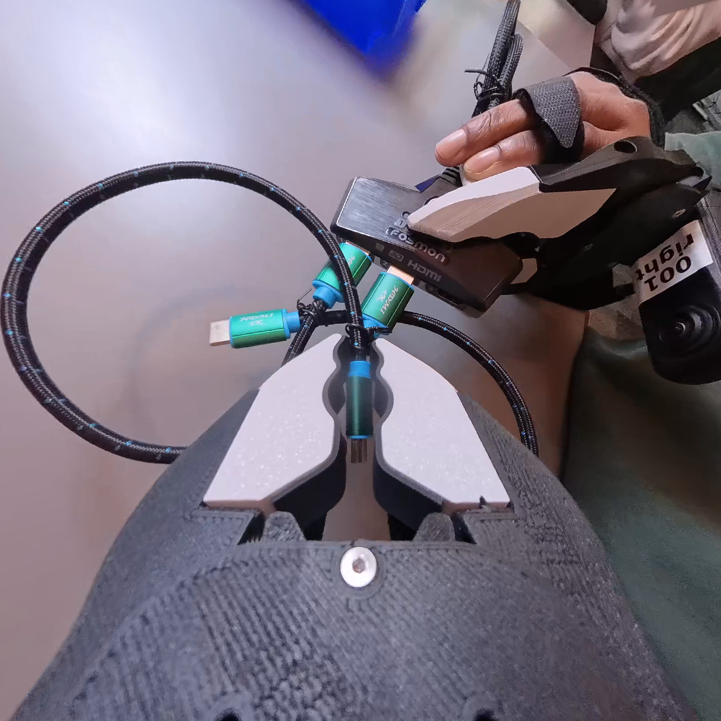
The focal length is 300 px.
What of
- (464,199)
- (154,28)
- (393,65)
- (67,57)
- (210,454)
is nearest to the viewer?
(210,454)

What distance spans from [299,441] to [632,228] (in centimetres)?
19.8

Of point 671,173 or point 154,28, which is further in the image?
point 154,28

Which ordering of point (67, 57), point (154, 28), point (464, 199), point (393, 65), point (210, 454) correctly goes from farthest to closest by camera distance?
point (393, 65), point (154, 28), point (67, 57), point (464, 199), point (210, 454)

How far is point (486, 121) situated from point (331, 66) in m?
0.218

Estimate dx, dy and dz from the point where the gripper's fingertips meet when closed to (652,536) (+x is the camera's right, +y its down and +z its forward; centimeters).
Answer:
(21.2, 13.6, 7.5)

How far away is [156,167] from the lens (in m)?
0.128

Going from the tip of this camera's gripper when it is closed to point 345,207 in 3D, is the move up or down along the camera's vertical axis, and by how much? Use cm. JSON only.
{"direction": "up", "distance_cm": 6.7}

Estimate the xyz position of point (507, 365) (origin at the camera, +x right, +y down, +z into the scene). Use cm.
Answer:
(13.6, 0.5, 27.9)

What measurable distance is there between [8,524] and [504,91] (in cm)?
33.3

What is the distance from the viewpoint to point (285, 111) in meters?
0.244

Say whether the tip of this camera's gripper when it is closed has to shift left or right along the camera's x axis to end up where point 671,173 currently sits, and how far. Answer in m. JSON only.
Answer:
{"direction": "right", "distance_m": 0.139}

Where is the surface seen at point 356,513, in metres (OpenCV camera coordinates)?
(-0.003, 0.101, 0.201)

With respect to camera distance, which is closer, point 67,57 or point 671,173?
point 671,173

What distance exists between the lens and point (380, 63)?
296 millimetres

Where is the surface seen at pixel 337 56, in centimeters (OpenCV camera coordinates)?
(-2.1, -27.8, 27.7)

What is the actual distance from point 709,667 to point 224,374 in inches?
13.37

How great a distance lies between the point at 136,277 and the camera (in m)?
0.181

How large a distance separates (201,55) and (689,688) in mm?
528

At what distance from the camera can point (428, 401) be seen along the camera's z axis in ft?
0.295

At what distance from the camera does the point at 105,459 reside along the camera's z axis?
6.23 inches

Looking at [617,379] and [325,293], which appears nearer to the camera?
[325,293]

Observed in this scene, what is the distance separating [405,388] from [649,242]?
0.608ft

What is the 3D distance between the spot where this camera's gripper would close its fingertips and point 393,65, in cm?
33.0

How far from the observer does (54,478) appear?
14.9 cm

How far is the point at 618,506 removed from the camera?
24.0cm

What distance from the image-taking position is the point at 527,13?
490mm
